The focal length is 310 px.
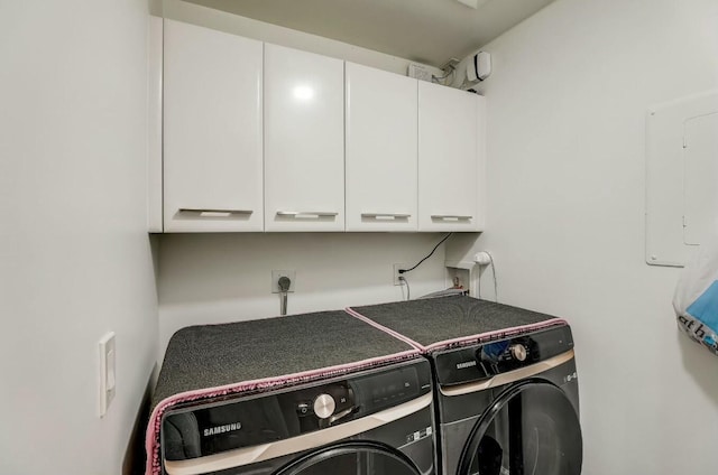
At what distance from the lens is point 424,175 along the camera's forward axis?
152 cm

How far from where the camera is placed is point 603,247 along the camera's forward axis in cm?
120

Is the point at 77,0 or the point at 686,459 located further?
the point at 686,459

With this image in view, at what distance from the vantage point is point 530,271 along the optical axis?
1.48 metres

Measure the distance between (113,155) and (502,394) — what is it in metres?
1.27

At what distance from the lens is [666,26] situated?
1.02 meters

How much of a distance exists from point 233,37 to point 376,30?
29.8 inches

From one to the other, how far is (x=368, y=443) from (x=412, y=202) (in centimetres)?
103

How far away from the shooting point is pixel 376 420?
31.3 inches

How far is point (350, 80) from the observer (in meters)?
1.34

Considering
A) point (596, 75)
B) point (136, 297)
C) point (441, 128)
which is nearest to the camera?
point (136, 297)

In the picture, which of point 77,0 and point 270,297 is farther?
point 270,297

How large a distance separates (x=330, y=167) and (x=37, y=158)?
3.24 feet

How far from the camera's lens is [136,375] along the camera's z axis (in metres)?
0.84

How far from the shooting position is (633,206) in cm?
111

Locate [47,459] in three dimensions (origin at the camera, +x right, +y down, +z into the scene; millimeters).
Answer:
(-383, 274, 377)

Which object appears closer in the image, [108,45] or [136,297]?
[108,45]

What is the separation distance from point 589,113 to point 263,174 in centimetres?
134

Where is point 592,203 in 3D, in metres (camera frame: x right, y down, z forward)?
(0.94, -0.14, 1.23)

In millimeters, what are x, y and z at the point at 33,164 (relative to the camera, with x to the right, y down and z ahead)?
(-402, -91, 378)

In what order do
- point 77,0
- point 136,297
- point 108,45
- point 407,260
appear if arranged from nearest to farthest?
point 77,0, point 108,45, point 136,297, point 407,260

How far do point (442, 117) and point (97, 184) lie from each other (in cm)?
145

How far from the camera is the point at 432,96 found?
5.04ft
